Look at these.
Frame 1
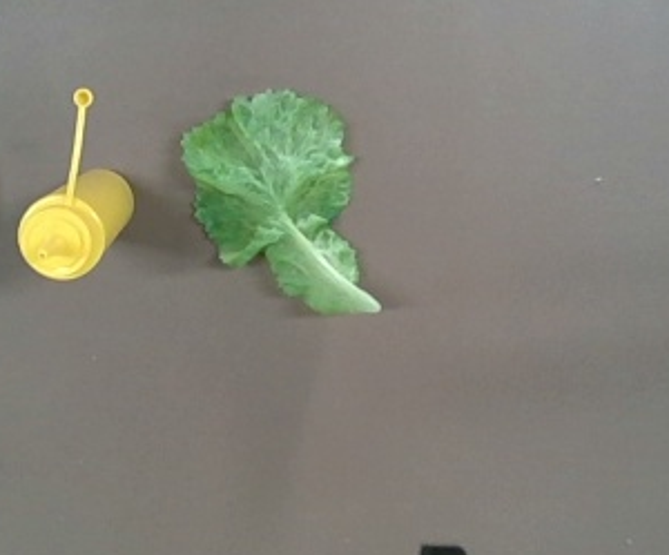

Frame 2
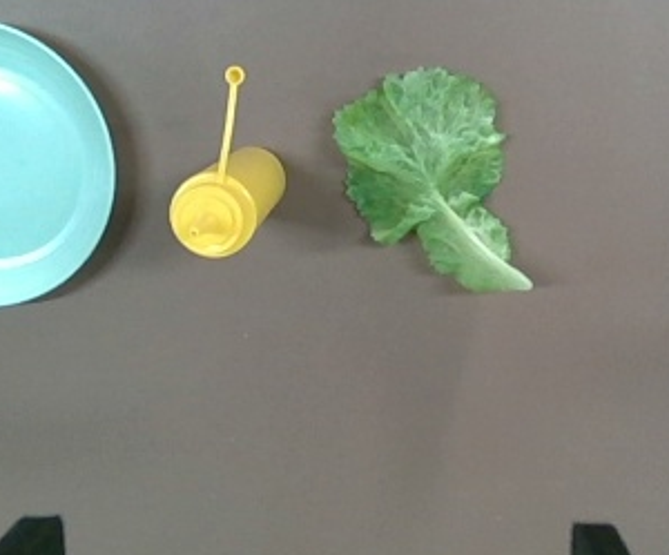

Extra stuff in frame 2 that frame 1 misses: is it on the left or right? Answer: Left.
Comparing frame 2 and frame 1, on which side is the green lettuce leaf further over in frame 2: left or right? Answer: Right.
